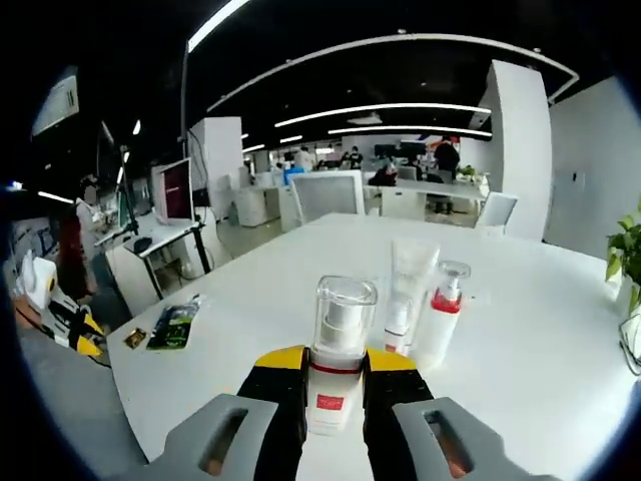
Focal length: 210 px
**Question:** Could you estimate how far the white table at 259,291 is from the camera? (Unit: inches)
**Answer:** 18.9

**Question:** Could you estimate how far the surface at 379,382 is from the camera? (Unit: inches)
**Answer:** 2.8

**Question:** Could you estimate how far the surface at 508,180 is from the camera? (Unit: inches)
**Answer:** 67.9

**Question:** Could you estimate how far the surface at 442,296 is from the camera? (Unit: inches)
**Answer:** 8.4

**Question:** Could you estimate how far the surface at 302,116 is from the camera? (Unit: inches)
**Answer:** 180.9

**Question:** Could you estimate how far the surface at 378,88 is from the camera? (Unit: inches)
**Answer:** 127.0

